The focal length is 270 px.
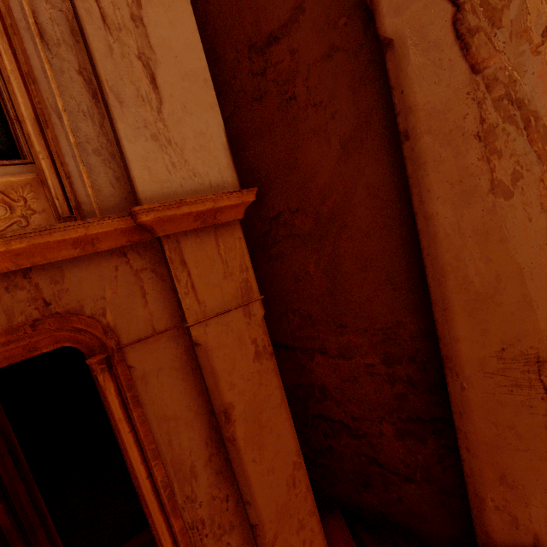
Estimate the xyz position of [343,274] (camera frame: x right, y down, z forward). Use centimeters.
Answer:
(80, 1, 313)

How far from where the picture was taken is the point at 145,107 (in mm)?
1965

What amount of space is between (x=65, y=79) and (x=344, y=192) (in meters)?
2.46

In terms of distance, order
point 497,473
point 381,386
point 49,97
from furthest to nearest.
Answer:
point 381,386, point 497,473, point 49,97

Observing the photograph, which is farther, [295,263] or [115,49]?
[295,263]

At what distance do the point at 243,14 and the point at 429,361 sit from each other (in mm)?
4230

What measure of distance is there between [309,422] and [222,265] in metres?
2.97

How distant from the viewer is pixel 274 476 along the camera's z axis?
2.53m

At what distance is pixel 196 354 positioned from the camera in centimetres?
227

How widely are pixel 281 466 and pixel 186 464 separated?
876 mm

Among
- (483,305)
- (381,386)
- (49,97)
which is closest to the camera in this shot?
(49,97)

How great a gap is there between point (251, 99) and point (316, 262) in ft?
6.73

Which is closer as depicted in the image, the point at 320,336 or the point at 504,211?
the point at 504,211

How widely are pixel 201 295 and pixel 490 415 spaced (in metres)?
2.68

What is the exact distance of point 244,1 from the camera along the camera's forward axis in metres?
2.94

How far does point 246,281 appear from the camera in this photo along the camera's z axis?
2.42m

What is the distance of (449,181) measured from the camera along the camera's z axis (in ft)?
6.88

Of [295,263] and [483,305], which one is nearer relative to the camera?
[483,305]

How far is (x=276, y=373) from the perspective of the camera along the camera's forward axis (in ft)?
8.39

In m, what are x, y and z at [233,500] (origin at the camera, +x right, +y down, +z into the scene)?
(-0.36, 2.07, 2.49)

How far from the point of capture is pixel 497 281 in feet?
6.86

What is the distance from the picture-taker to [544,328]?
200cm

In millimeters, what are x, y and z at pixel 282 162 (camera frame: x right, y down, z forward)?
(104, -1288, 3182)
